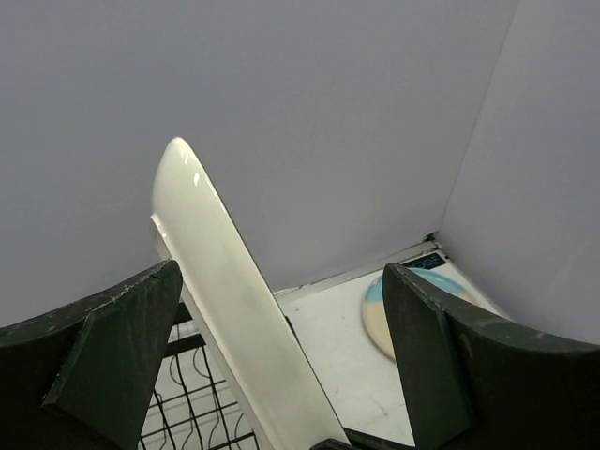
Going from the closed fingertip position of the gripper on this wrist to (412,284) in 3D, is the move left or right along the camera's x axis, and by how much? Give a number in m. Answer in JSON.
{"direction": "right", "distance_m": 0.042}

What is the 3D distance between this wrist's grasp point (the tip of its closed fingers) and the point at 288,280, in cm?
55.6

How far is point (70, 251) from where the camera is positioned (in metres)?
0.481

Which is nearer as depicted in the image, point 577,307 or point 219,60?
point 219,60

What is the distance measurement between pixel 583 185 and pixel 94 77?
62.3cm

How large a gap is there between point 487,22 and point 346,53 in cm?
22.6

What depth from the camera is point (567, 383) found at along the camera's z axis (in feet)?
0.160

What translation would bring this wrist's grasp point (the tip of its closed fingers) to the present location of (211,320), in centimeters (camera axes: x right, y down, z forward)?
(-3.7, 3.0, 4.0)

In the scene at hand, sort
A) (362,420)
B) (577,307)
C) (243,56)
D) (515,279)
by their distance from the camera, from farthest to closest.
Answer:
(515,279)
(577,307)
(362,420)
(243,56)

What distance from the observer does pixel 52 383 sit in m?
0.072

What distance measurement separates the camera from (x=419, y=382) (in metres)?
0.105

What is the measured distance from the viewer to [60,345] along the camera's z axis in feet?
0.245

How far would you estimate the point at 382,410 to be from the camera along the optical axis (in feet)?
1.711

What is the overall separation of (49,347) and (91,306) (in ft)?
0.079

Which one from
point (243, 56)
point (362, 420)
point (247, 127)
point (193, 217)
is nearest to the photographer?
point (193, 217)

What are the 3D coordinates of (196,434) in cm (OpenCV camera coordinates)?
(-13.2, 28.0, 49.7)

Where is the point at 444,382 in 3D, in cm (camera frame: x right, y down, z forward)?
(3.6, 3.6, 8.6)

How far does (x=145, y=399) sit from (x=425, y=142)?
0.600 meters

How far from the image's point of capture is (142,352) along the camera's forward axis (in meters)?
0.113

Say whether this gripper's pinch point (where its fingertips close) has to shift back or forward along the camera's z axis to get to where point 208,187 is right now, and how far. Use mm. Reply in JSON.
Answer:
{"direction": "forward", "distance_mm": 21}

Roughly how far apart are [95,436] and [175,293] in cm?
6.2

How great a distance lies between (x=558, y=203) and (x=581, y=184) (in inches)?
1.75

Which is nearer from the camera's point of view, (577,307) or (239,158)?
(239,158)

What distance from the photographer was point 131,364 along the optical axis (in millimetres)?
106

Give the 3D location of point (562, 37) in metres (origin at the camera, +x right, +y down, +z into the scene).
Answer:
(0.351, -0.249, 0.475)

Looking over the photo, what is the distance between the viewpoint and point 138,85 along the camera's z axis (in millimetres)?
392

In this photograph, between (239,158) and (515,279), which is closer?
(239,158)
